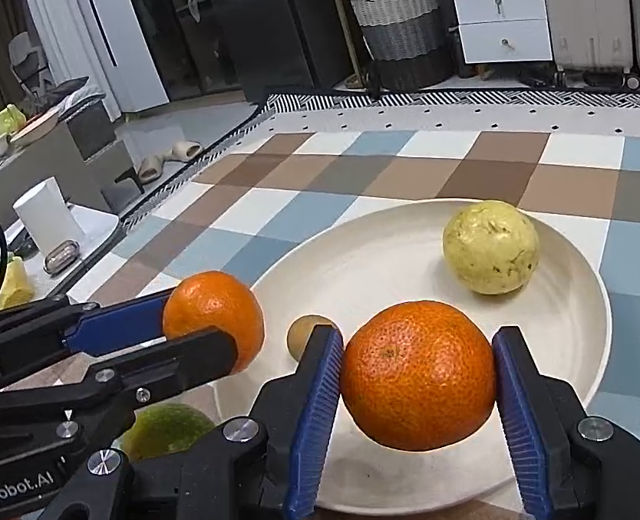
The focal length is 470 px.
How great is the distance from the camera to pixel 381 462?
179mm

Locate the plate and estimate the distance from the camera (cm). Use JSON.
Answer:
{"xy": [578, 278], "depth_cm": 19.4}

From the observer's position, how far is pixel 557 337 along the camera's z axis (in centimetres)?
19.1

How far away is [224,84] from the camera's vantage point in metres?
2.416

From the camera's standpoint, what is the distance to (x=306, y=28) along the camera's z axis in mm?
1809

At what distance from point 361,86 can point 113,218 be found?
1.447 meters

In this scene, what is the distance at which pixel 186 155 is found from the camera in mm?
1885

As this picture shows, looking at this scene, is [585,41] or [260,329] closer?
[260,329]

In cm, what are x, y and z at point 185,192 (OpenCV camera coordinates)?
(-14.4, -6.9, 48.1)

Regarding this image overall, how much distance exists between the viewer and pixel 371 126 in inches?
62.04

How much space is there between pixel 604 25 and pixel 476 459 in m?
1.557

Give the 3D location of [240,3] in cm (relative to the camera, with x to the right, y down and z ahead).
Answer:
(-40.5, -112.8, 187.5)

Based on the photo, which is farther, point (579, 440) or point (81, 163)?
point (81, 163)

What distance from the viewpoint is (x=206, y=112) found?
8.199 ft

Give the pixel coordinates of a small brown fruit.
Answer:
[305, 333]

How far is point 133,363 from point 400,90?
1.819 metres

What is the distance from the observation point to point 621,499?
1.93 inches

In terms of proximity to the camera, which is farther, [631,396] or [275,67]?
[275,67]

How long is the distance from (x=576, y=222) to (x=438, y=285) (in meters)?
0.094
